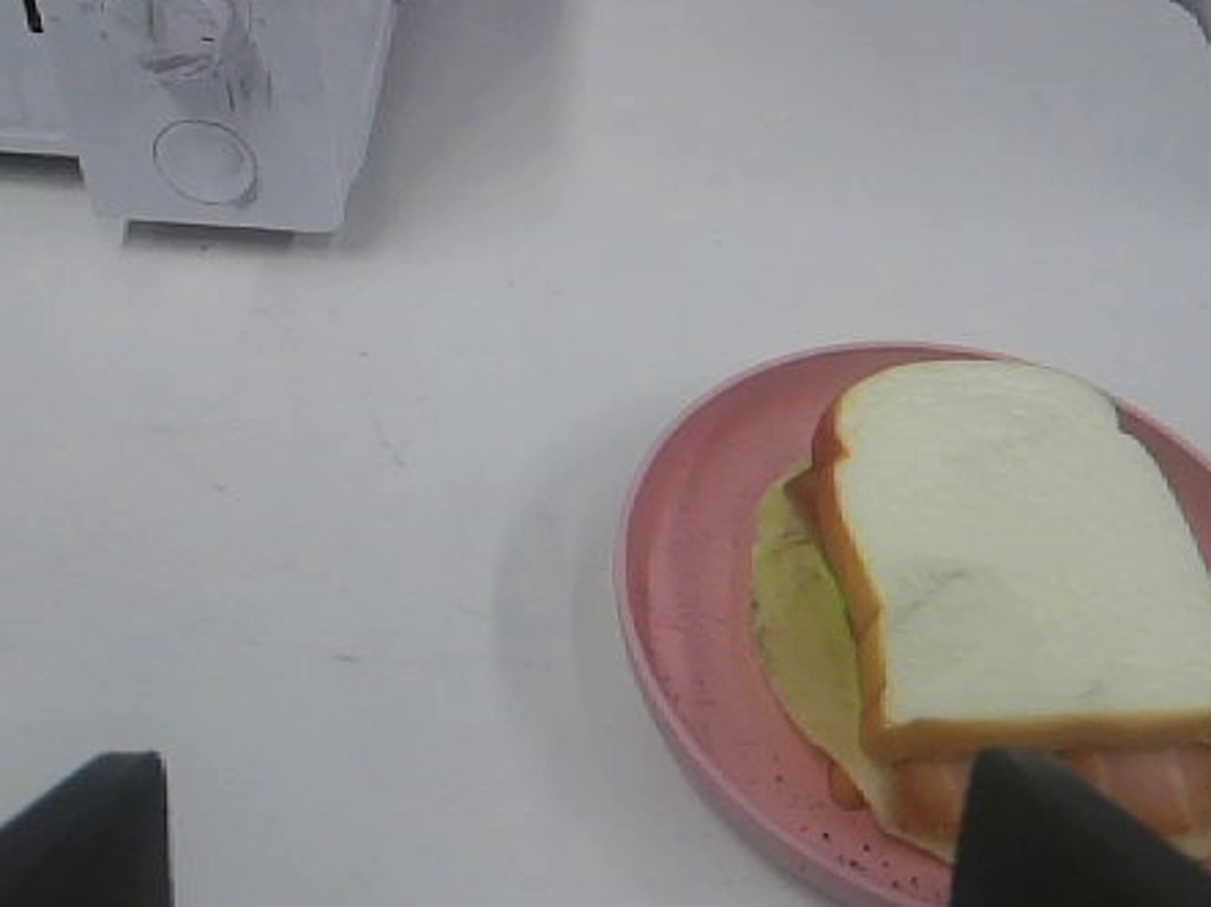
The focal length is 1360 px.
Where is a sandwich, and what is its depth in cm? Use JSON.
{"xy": [980, 569], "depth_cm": 38.7}
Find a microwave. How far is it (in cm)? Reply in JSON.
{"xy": [176, 42], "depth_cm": 43.6}
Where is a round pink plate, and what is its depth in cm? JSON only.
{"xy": [742, 438], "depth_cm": 45.9}
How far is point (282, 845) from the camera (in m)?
0.378
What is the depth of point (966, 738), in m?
0.363
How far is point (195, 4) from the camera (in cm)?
42.6
